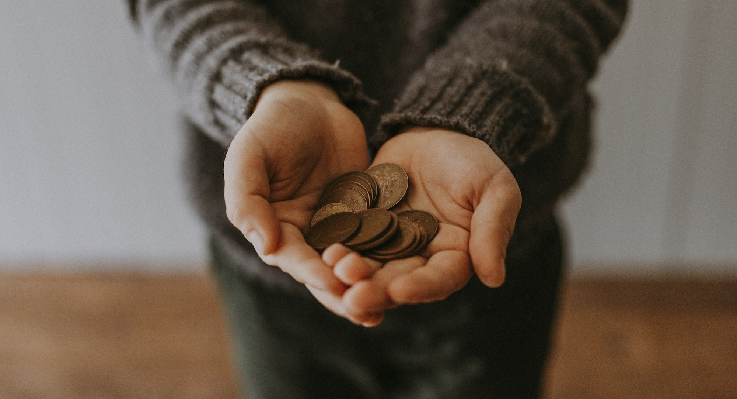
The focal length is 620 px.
* **depth of the pile of coins located at (371, 215) (inches):** 10.9
* **the gold-colored coin located at (332, 230) vs the ribbed cuff located at (474, 109) bigger:** ribbed cuff
* **distance between the ribbed cuff located at (474, 109) and the gold-colored coin located at (332, 230) (inches):** 3.5
* **the pile of coins located at (371, 215) span across (inches):** 2.1
